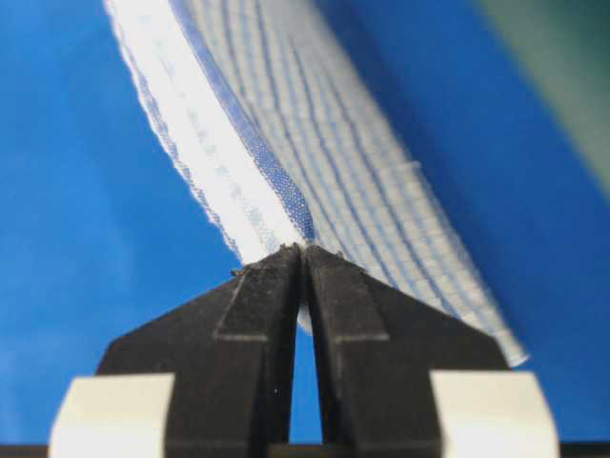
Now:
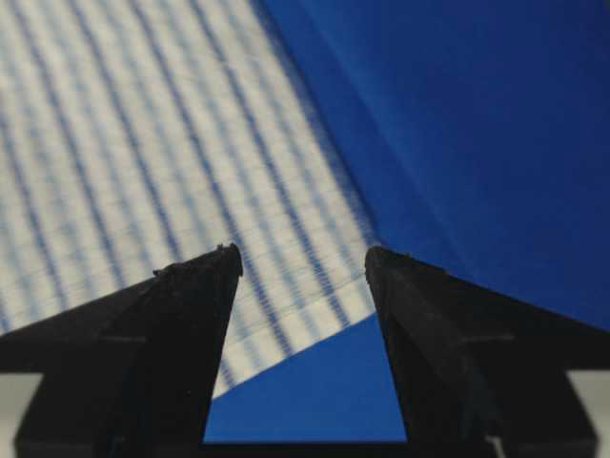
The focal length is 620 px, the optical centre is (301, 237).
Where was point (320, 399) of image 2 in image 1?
out of view
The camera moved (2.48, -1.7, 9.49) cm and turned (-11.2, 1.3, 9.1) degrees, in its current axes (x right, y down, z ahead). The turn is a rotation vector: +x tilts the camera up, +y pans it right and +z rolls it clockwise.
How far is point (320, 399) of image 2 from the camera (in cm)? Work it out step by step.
Same point in image 1: out of view, so can't triangulate
Depth by eye ≈ 26.7 cm
